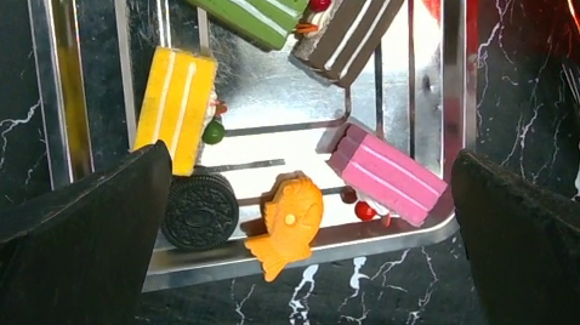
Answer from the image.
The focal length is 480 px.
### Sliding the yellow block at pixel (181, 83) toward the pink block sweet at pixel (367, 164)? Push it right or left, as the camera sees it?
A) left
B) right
B

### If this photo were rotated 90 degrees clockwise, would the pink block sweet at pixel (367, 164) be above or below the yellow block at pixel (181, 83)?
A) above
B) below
B

